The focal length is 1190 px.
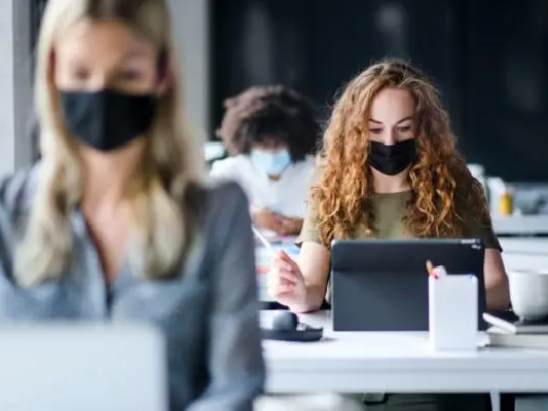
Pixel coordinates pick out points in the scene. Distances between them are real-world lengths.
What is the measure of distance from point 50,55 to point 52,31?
4 cm

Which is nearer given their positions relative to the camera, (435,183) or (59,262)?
(59,262)

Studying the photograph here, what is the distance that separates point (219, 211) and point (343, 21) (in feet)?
24.3

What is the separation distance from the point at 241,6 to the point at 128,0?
7324 mm

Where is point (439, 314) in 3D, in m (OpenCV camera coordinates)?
(0.35, 0.23, 2.49)

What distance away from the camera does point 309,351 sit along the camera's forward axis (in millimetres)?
2511

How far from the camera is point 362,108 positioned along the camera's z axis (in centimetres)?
315

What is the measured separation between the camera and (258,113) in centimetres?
531

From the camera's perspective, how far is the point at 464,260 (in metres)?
2.62

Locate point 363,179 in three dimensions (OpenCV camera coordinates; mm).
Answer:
(239, -70, 3167)

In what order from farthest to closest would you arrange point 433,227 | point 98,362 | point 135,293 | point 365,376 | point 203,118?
point 203,118 > point 433,227 > point 365,376 > point 135,293 > point 98,362

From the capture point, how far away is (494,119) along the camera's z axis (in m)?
8.69

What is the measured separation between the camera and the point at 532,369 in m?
2.43

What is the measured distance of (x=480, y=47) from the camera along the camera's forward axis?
8.71m

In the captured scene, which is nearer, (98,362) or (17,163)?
(98,362)

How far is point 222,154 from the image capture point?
5.49 m

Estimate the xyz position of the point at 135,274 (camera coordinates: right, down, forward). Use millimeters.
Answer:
(-174, 87, 1485)

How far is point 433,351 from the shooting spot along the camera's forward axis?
2493 millimetres

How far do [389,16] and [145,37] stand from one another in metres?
7.40

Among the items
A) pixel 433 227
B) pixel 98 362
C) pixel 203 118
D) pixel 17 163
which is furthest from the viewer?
pixel 203 118

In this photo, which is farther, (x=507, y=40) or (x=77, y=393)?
(x=507, y=40)

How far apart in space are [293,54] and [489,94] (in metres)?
1.47

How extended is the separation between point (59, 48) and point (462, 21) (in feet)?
24.6
